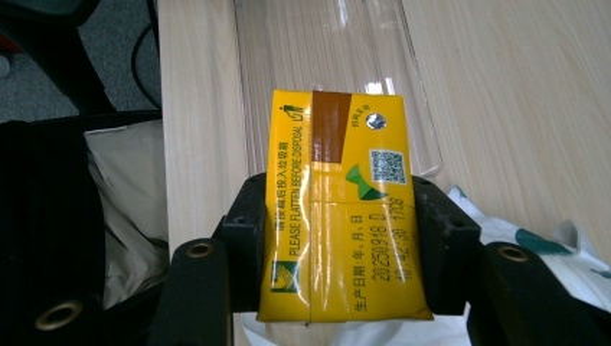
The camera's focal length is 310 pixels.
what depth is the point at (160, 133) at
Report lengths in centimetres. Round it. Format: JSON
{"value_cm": 42}
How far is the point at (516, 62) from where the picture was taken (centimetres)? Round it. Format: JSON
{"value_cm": 38}
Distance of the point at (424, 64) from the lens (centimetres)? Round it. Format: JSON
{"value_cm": 37}
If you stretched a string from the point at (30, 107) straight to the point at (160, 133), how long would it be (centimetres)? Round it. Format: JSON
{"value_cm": 87}
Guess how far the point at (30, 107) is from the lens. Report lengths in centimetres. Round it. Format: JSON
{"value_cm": 97}
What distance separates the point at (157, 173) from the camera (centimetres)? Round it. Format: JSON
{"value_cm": 40}
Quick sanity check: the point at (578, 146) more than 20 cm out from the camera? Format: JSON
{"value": true}
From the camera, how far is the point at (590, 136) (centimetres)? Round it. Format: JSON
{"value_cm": 36}
